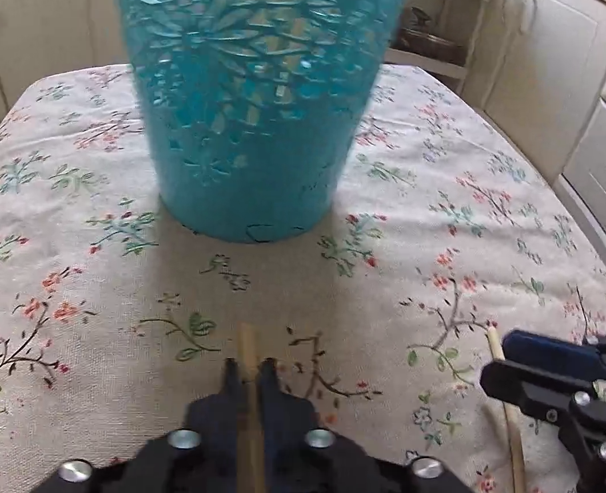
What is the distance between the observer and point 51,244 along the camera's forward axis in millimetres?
144

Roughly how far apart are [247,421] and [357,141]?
0.209 m

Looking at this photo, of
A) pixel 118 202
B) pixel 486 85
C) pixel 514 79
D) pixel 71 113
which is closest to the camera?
pixel 118 202

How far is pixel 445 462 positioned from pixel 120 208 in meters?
0.196

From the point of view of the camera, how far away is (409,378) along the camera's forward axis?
0.442 ft

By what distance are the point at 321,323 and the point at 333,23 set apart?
0.114 m

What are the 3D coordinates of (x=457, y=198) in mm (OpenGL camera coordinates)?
(109, 35, -231)

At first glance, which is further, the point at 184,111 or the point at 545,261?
the point at 545,261

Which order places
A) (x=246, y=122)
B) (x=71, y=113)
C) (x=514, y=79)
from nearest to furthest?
(x=246, y=122), (x=71, y=113), (x=514, y=79)

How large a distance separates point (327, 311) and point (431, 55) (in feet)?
3.095

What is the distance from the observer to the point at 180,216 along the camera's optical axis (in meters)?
0.166

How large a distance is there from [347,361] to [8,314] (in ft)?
0.498

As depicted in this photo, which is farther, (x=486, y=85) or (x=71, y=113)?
(x=486, y=85)

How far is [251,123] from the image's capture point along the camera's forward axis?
0.384 ft

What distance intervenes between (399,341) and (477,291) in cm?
6.4

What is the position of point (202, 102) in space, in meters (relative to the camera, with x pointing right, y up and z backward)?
(-0.033, 0.050, -0.111)

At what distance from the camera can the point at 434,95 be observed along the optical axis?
14.28 inches

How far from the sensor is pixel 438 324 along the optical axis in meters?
0.157

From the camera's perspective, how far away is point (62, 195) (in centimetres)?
16.8

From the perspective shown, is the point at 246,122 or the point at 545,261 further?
the point at 545,261

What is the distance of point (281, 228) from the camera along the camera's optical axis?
0.549 ft

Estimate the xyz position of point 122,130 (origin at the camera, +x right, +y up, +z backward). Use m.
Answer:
(-0.124, 0.086, -0.218)

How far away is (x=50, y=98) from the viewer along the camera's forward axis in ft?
0.792
